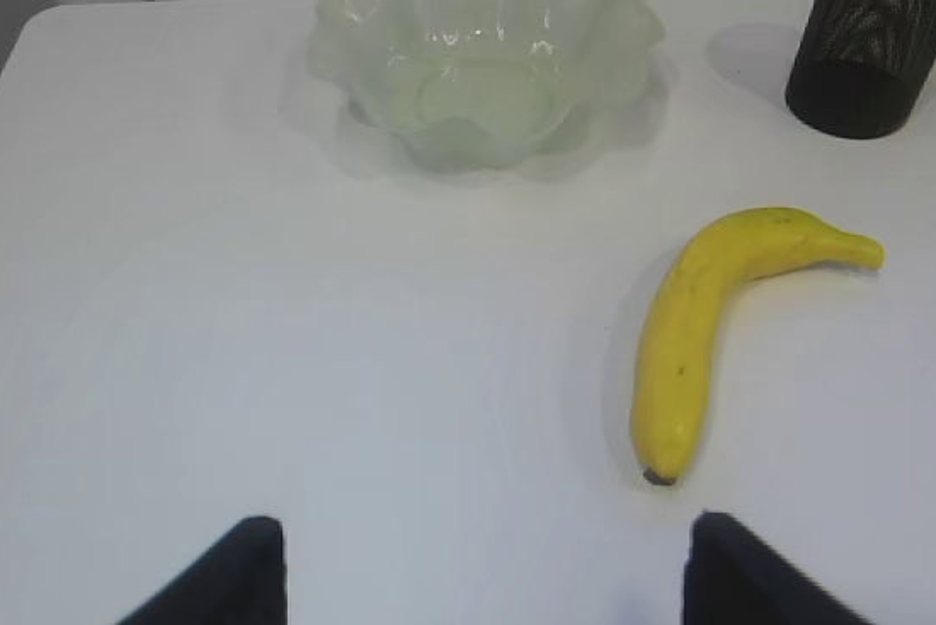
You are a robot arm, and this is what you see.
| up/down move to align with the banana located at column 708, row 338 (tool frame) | down: 6 centimetres |
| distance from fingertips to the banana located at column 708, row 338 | 30 centimetres |
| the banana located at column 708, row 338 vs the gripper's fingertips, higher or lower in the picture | higher |
